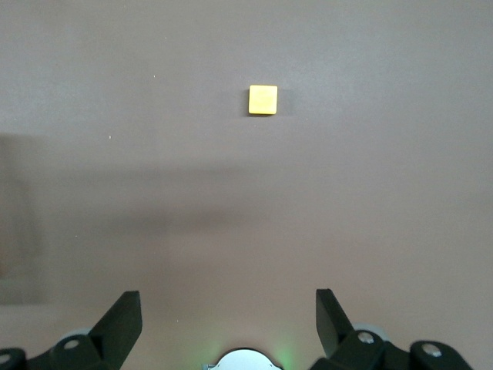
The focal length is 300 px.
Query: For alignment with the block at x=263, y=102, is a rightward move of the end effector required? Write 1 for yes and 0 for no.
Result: 1
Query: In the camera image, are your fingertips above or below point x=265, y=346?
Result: The fingertips appear above point x=265, y=346 in the camera image.
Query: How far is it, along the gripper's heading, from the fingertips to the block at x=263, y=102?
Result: 410mm more.
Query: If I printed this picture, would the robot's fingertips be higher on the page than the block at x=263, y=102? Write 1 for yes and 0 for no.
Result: 0.
